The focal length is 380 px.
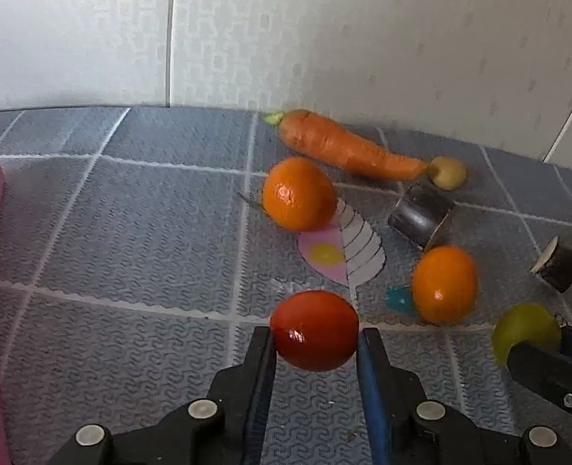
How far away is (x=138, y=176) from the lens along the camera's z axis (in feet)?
0.73

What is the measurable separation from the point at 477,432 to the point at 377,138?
26.6 centimetres

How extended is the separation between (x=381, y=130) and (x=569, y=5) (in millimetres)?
228

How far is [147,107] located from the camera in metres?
0.28

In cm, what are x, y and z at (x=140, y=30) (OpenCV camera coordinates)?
(-11.6, -15.7, 24.7)

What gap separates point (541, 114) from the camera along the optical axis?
30.7 centimetres

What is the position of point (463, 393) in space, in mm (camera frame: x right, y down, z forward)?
(83, 76, 151)

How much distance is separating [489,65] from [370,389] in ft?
1.01

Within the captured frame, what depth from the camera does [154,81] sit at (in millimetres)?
281

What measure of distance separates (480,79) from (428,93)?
0.05m

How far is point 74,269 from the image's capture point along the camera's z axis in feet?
0.55

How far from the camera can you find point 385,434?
0.07 metres

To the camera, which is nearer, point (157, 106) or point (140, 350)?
point (140, 350)

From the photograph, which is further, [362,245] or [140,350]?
[362,245]

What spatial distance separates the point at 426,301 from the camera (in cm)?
16.7

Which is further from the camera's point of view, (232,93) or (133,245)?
(232,93)

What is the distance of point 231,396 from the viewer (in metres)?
0.09

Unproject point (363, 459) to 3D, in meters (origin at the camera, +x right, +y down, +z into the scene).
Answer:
(0.029, 0.090, 0.127)

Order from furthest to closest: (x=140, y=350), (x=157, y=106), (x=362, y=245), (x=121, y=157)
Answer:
(x=157, y=106)
(x=121, y=157)
(x=362, y=245)
(x=140, y=350)

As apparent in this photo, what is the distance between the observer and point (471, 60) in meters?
0.27

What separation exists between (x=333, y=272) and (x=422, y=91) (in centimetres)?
19.9

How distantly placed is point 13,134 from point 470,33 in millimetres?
385

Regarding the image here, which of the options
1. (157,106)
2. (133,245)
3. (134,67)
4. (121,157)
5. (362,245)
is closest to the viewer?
(133,245)
